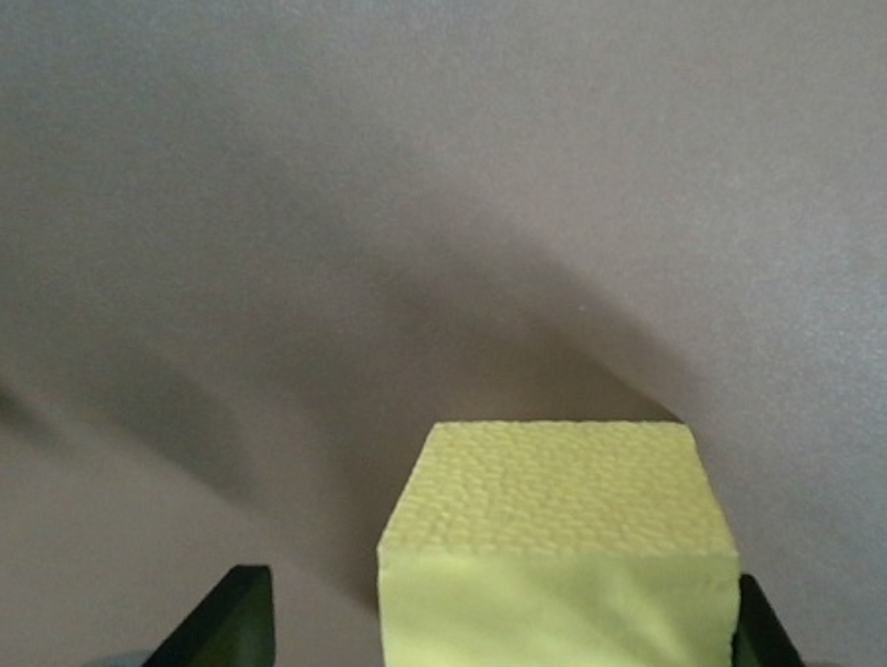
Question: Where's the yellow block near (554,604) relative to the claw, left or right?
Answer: Right

